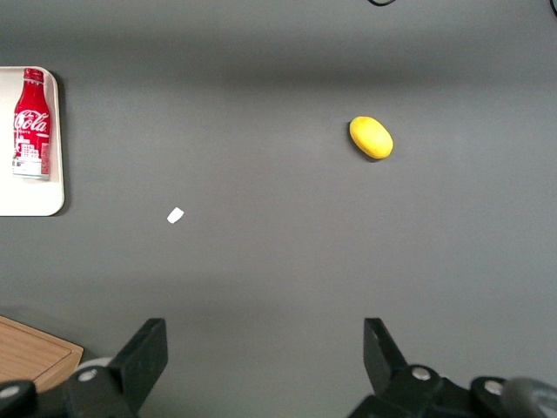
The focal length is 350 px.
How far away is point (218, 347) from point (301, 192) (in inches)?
12.37

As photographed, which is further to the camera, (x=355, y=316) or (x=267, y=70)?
(x=355, y=316)

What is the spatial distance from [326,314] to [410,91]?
40.5cm

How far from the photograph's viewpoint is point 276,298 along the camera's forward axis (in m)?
0.607

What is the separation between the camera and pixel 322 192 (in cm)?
58.4

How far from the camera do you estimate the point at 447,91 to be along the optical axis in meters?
0.570

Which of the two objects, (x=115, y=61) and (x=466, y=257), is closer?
(x=115, y=61)

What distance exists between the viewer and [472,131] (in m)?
0.578

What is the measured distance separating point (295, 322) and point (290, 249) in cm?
13.4

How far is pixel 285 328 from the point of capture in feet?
2.019

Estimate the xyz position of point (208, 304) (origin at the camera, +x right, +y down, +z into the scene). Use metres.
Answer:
(-0.132, 0.172, 0.606)

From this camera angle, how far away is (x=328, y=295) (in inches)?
23.95

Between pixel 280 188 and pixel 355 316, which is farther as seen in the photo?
pixel 355 316

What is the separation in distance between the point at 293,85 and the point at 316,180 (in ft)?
0.524

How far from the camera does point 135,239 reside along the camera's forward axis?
0.587 meters

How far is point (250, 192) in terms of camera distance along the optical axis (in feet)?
1.910

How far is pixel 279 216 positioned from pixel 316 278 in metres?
0.127

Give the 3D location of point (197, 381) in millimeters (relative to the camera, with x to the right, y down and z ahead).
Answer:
(-157, 317, 628)

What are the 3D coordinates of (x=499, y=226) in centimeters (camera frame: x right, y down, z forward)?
(37.1, 3.5, 59.9)

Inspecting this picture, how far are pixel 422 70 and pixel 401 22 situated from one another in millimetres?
83

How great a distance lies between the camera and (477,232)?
1.965 feet
